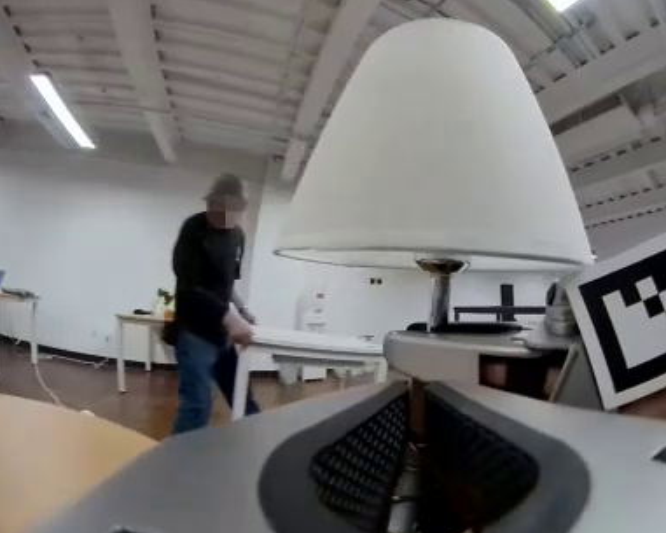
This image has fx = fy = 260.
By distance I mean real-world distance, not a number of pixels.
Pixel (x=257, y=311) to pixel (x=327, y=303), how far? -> 95 cm.
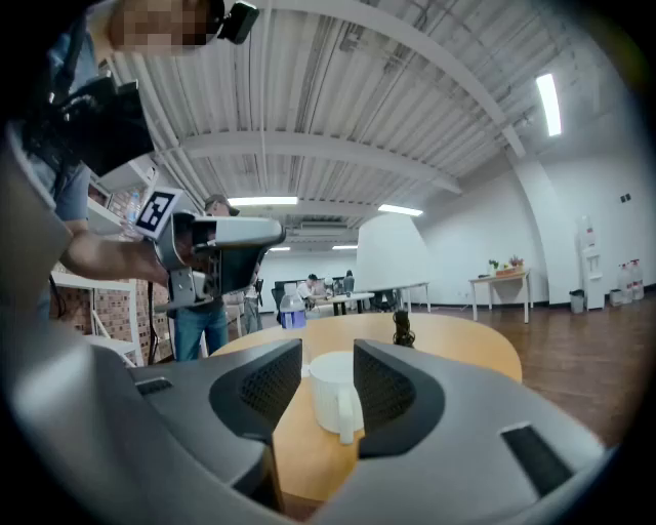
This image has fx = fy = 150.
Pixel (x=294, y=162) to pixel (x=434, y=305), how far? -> 467 cm.
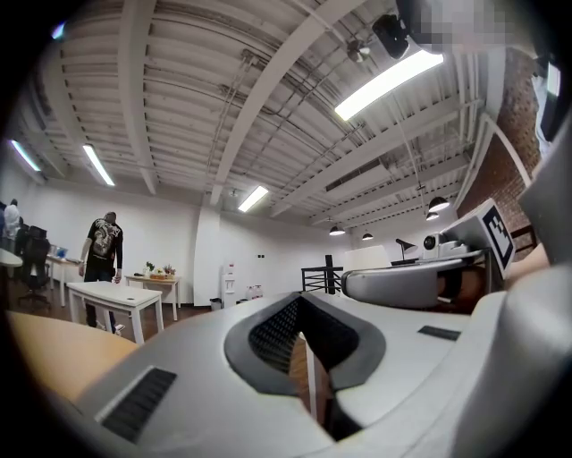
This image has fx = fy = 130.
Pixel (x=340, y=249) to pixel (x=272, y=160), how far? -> 525 cm.
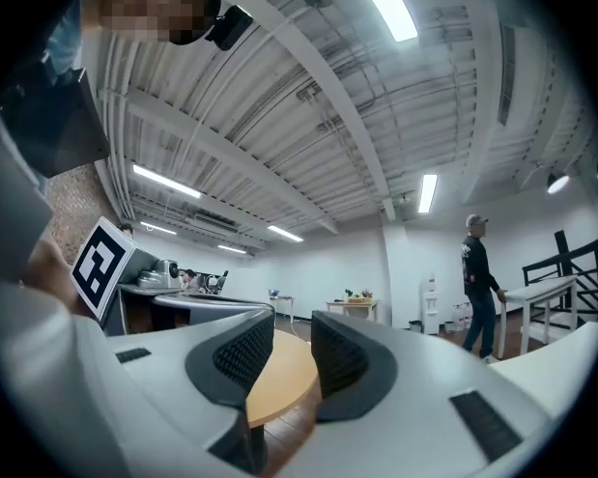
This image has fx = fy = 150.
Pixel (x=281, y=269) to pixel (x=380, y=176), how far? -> 427 cm.
